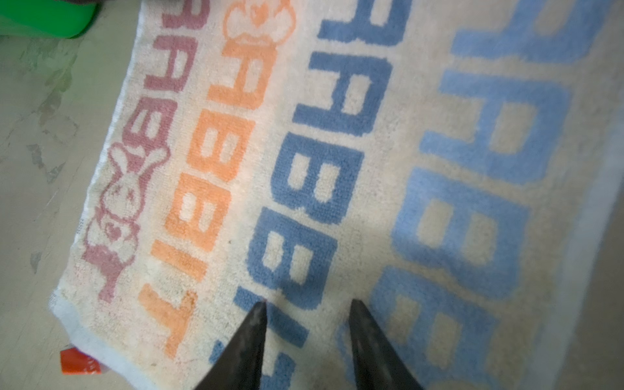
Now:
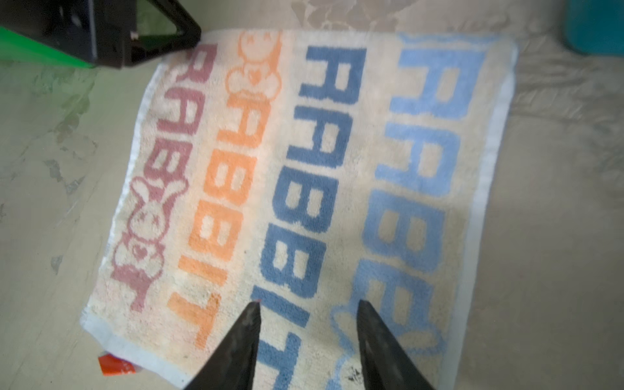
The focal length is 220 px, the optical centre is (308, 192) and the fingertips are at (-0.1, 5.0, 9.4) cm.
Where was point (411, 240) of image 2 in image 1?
[470, 248]
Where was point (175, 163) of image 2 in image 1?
[156, 127]
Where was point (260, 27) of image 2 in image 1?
out of view
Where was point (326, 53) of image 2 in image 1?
out of view
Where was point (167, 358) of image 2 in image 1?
[135, 362]
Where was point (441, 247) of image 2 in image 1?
[520, 264]
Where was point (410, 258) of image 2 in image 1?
[466, 275]
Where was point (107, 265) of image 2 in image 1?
[79, 243]
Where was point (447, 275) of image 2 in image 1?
[527, 306]
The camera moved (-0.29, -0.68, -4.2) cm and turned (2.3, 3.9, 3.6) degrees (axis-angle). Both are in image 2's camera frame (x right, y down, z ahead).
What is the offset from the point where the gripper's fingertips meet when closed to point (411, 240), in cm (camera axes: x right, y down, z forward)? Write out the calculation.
Match in image 1: (470, 248)
Lens distortion: small
Without the rotation = (470, 248) rotated by (-2.3, -3.9, -3.6) degrees = (453, 245)
Disparity in x = 453 - 411 = 42 px
Pixels from centre = 453 - 308 = 145 px
Depth = (focal length · move right - pixels from centre · move ahead) / disparity = (220 · (-0.29) - 145 · (-4.2)) / 42 = (-63.8 - (-609)) / 42 = 545.2 / 42 = 13.0 cm
Right of the camera = (x - centre x) · depth / focal length = (411 - 308) · 13.0 / 220 = 6.1 cm
Down from the camera = (y - centre y) · depth / focal length = (240 - 192) · 13.0 / 220 = 2.8 cm
Offset = (right, down, depth) - fingertips = (6.1, 2.8, 13.0) - (-0.1, 5.0, 9.4) = (6.2, -2.2, 3.6) cm
Would the fingertips close on that exact spot? no
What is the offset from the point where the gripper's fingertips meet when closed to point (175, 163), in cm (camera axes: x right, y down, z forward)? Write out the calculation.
Match in image 1: (156, 127)
Lens distortion: small
Without the rotation = (156, 127) rotated by (-2.3, -3.9, -3.6) degrees = (131, 144)
Disparity in x = 131 - 175 = -44 px
Pixels from centre = 131 - 308 = -177 px
Depth = (focal length · move right - pixels from centre · move ahead) / disparity = (220 · (-0.29) - (-177) · (-4.2)) / (-44) = (-63.8 - 743.4) / (-44) = -807.2 / (-44) = 18.3 cm
Right of the camera ≈ -11.1 cm
Down from the camera ≈ -2.2 cm
Offset = (right, down, depth) - fingertips = (-11.1, -2.2, 18.3) - (-0.1, 5.0, 9.4) = (-11.0, -7.2, 8.9) cm
Would the fingertips close on that exact spot? no
